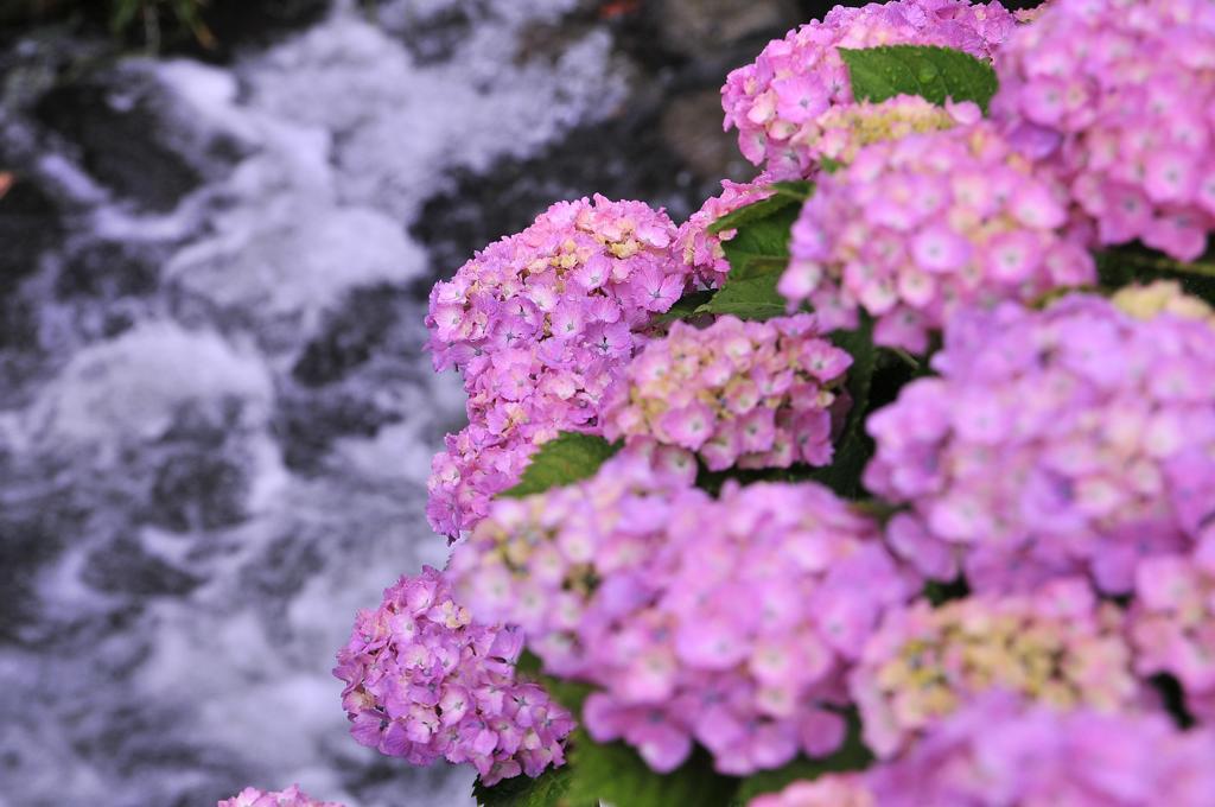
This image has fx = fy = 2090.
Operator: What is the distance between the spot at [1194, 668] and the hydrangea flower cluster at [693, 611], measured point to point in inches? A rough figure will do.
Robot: 10 inches or so.
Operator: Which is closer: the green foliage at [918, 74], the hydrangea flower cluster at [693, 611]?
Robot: The hydrangea flower cluster, it seems.
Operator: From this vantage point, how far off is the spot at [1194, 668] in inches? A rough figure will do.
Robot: Maybe 41 inches.
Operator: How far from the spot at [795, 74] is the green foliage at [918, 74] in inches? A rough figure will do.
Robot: Roughly 4 inches in a straight line.
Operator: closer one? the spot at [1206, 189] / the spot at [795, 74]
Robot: The spot at [1206, 189] sits closer.
